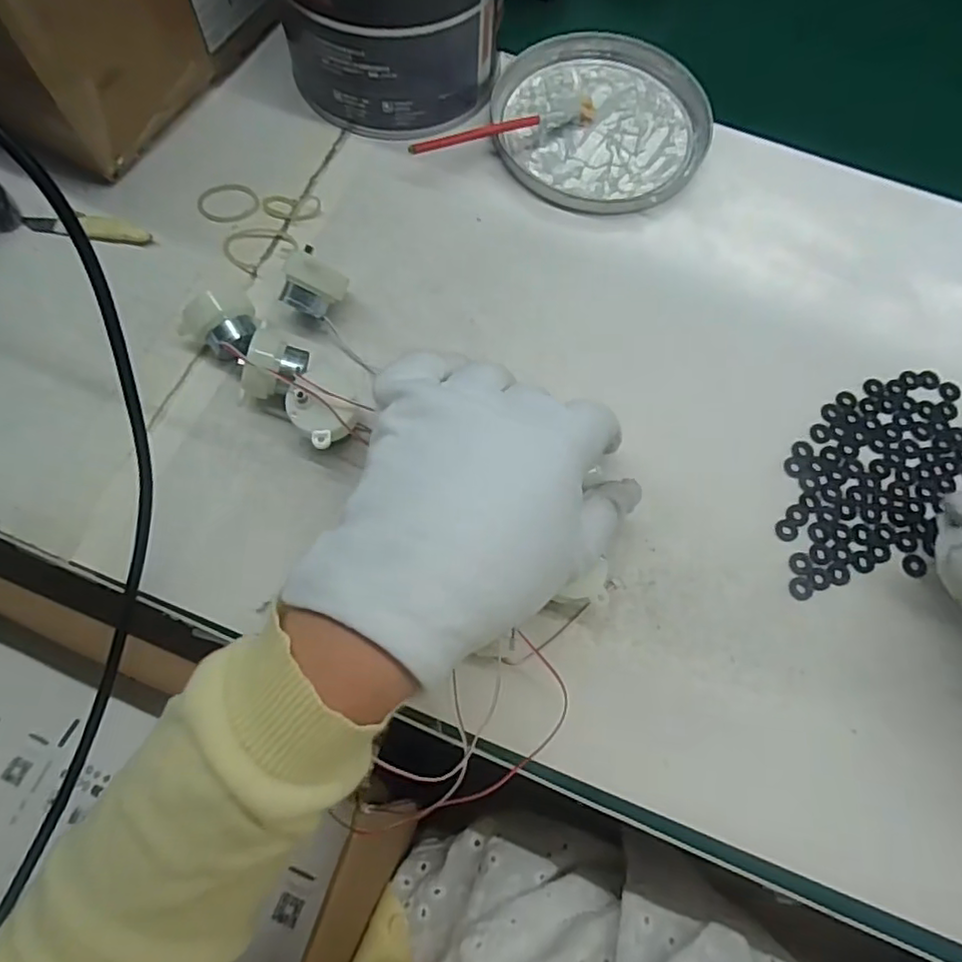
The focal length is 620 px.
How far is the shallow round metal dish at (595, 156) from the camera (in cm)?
37.7
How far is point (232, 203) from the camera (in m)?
0.349
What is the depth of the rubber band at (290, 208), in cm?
34.8
